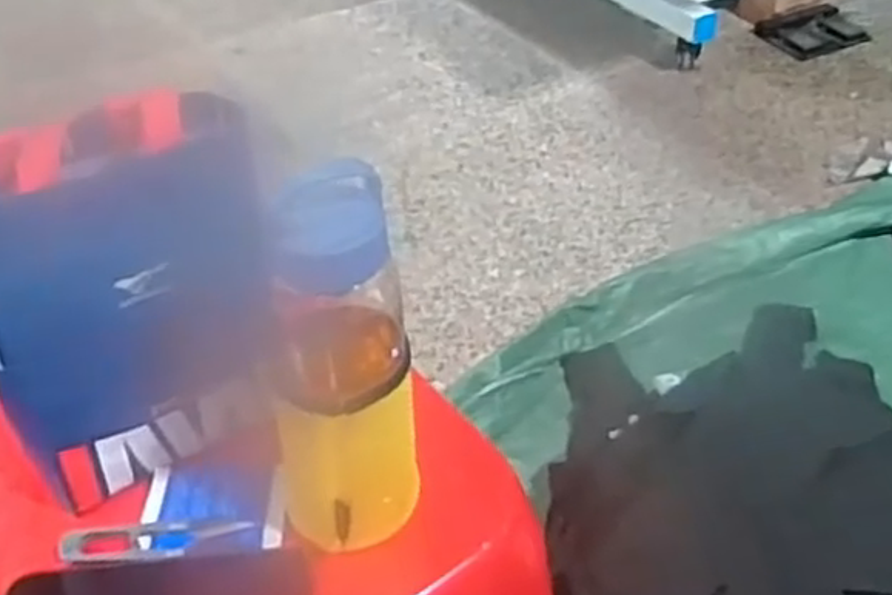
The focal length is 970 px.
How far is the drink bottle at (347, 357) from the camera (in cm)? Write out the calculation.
Opposite edges: (327, 162), (359, 549)
Real span: about 20.7 cm
Span in pixels = sqrt((359 - 327)^2 + (549 - 162)^2) = 388 px
Distance from the camera = focal length * real span / span in pixels = 970 * 20.7 / 388 = 51.8 cm
